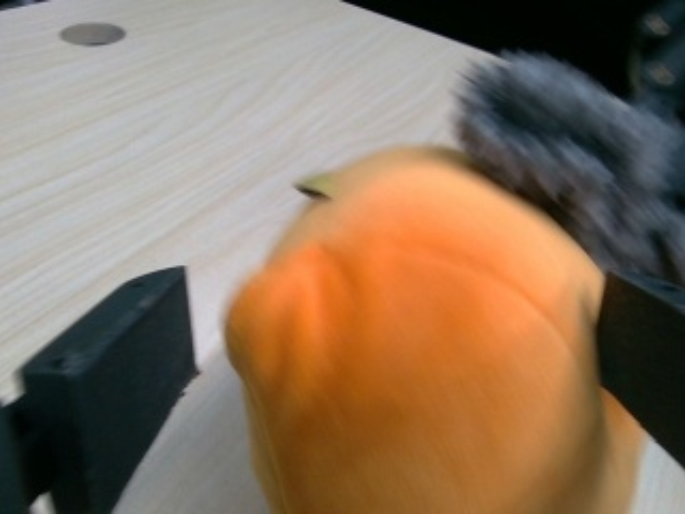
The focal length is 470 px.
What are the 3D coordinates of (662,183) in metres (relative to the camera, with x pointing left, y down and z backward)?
(-0.082, -0.019, -0.116)

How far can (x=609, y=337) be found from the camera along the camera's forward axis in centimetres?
8.2

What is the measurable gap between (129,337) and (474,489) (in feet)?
0.19

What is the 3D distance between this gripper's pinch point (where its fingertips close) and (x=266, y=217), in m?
0.16

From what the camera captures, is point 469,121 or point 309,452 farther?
point 469,121

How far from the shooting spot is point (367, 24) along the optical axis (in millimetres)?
476

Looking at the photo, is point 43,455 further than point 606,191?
No

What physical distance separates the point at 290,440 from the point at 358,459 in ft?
0.04

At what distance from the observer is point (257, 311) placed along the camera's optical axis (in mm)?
81

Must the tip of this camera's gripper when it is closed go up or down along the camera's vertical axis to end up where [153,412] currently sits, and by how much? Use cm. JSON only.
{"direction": "down", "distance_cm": 1.8}

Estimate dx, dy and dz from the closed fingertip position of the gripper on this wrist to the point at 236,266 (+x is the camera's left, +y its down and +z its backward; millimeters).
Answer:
(64, -3, -117)

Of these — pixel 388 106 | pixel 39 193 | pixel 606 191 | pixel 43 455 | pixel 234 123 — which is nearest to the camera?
pixel 43 455

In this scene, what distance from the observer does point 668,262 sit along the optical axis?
0.399 feet

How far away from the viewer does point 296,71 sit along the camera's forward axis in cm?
38.4

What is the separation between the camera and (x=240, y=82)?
36.0 cm

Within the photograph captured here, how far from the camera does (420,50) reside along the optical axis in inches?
17.54

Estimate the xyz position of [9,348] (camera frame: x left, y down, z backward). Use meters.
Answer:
(0.133, 0.036, -0.187)

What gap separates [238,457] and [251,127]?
22.1cm

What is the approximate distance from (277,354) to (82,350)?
29 millimetres

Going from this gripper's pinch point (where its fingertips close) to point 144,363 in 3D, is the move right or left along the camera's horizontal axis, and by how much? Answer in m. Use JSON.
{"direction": "left", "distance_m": 0.043}

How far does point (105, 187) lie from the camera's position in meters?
0.26

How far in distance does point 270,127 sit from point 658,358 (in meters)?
0.29

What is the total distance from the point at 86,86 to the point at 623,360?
14.52 inches

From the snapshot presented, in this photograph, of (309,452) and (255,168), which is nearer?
(309,452)

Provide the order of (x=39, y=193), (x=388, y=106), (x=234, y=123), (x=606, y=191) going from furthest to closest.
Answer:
(x=388, y=106) → (x=234, y=123) → (x=39, y=193) → (x=606, y=191)

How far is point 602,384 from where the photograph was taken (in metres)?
0.08

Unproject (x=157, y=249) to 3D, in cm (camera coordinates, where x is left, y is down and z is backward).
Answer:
(9.2, -0.4, -23.2)
